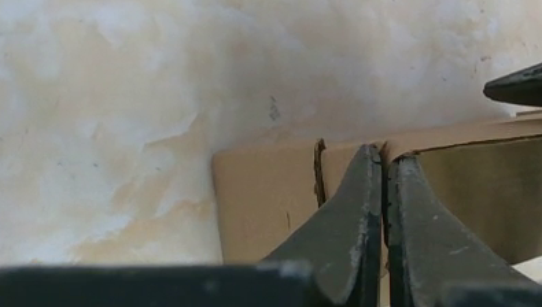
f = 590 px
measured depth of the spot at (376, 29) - 29.6 centimetres
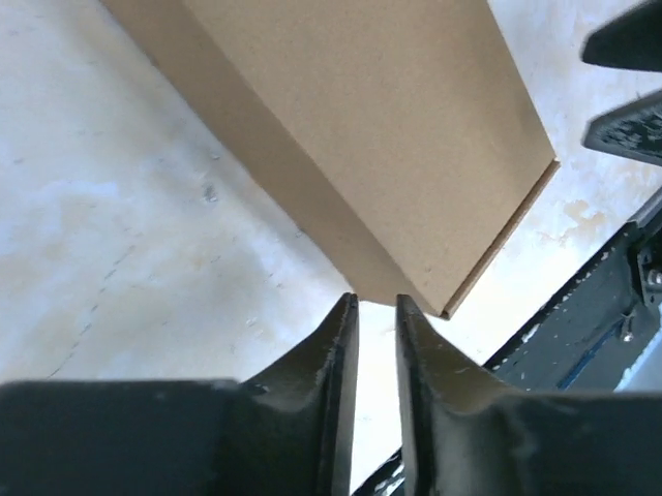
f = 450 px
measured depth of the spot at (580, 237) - 29.5 centimetres
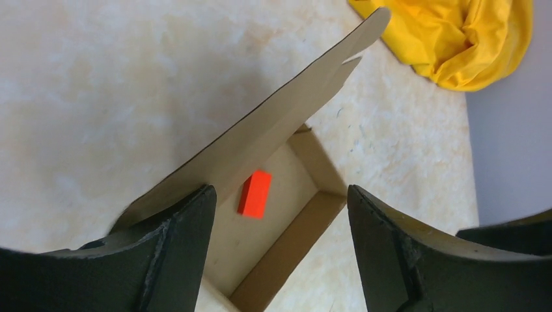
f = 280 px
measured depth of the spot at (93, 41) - 23.5 centimetres
